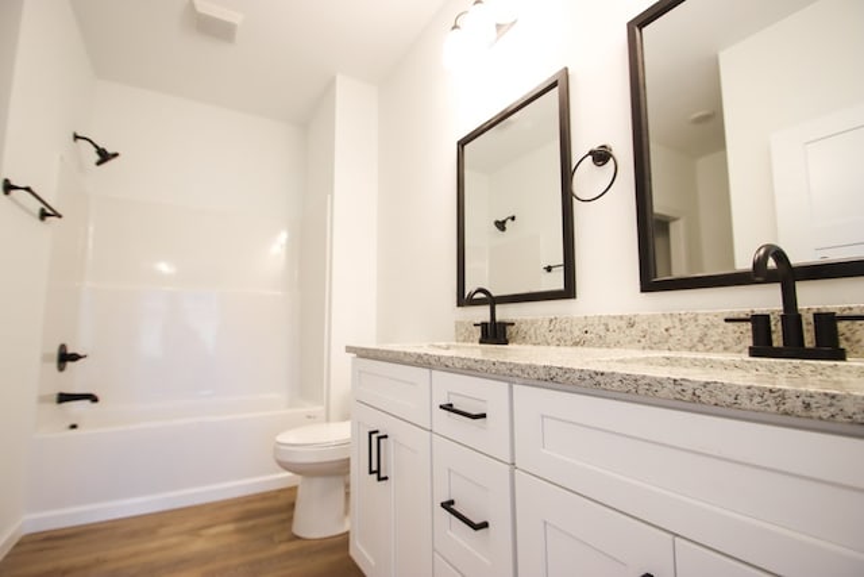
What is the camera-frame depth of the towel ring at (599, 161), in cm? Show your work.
Edge pixels: (595, 146), (595, 201)
Physical span across the view: about 17.1 cm
Span in the image = 201 - 146 = 55 px
Focal length: about 390 px
Depth = focal length * physical span / span in the image = 390 * 17.1 / 55 = 121.3 cm
